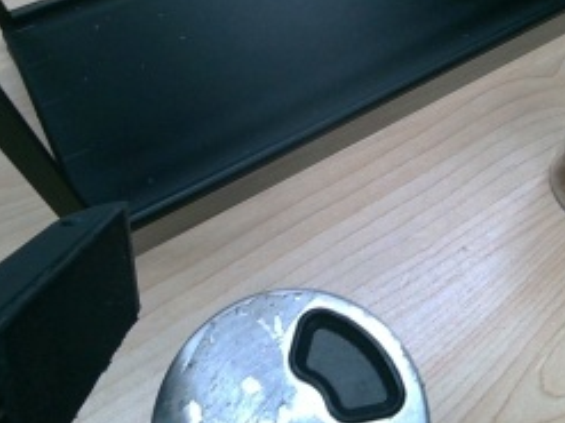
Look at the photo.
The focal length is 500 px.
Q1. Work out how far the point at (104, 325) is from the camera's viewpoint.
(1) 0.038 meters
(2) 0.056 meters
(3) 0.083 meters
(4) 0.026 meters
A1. (3) 0.083 meters

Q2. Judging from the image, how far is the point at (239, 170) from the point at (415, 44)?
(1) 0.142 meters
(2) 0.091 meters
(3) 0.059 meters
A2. (1) 0.142 meters

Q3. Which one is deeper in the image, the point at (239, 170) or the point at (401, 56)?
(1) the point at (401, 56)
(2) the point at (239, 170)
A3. (1) the point at (401, 56)

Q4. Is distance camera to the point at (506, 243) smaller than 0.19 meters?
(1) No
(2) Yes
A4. (1) No

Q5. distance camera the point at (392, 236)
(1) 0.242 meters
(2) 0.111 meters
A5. (1) 0.242 meters

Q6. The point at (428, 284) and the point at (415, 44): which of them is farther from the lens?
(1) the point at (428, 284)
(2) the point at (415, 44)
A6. (2) the point at (415, 44)

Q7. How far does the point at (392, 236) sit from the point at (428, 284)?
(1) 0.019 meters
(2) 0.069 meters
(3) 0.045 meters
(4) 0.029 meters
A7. (4) 0.029 meters

